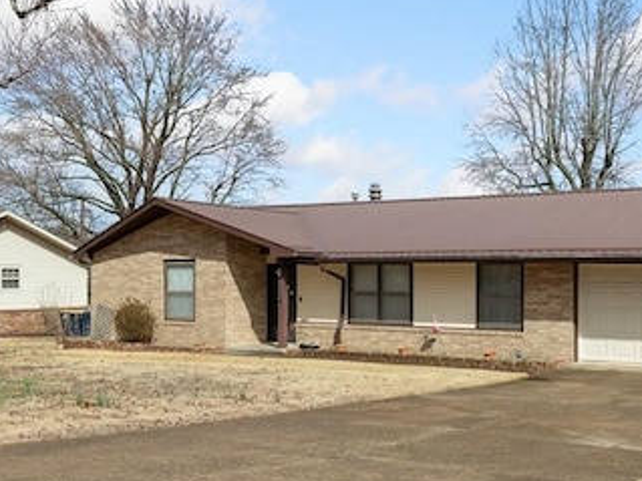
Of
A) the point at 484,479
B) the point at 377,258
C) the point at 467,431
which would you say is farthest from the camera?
the point at 377,258

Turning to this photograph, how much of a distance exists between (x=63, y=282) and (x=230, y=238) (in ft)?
46.1

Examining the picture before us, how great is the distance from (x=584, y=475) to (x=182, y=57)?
36948 millimetres

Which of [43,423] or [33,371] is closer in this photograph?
[43,423]

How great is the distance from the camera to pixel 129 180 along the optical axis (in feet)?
141

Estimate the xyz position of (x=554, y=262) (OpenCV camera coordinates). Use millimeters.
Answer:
(5282, 502, 21739)

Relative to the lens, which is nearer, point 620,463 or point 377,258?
point 620,463

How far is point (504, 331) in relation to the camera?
73.9ft

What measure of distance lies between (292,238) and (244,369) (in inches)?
246

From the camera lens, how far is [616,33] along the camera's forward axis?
128ft

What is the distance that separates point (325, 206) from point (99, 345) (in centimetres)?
774

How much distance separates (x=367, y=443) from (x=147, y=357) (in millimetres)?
13913

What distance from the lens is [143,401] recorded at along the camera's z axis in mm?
14633

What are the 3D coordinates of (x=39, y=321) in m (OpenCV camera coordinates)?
(-10.32, 2.96, 36.53)

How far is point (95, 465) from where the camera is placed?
9350 mm

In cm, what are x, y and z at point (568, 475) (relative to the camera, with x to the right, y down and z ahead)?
(231, 220, 895)

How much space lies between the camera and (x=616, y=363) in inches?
827

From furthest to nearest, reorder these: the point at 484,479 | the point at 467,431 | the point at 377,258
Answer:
the point at 377,258
the point at 467,431
the point at 484,479

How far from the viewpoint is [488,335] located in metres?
22.8

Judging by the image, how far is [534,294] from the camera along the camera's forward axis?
22.1 meters

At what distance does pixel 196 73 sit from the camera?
43.7m

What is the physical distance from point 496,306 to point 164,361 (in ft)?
25.7

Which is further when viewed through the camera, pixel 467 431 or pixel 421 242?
pixel 421 242
